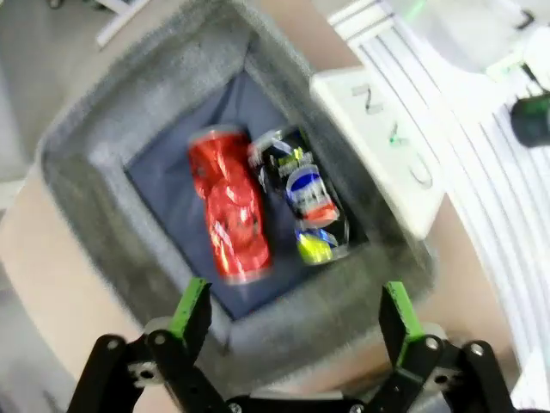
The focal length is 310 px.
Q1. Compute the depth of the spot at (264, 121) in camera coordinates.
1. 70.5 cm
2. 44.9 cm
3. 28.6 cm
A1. 3

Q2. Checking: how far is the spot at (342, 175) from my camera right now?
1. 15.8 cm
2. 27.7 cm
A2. 2

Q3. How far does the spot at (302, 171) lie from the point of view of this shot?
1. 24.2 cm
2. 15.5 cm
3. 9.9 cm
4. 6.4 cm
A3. 1

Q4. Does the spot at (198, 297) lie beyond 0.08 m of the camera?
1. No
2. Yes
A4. 2

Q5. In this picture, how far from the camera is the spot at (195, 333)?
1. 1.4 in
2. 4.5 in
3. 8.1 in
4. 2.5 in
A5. 2

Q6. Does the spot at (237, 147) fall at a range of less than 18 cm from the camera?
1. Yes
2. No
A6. 2

